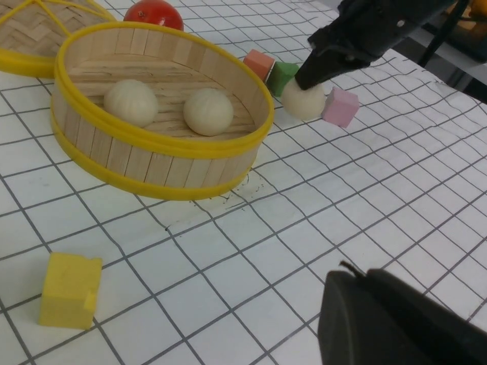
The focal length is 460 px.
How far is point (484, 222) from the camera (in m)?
0.549
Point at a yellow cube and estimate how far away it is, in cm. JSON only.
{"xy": [69, 293], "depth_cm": 29.0}
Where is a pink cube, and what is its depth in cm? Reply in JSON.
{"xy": [341, 105], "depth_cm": 60.4}
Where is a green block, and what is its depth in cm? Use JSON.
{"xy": [282, 73], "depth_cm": 60.9}
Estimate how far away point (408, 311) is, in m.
0.095
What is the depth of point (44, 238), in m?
0.356
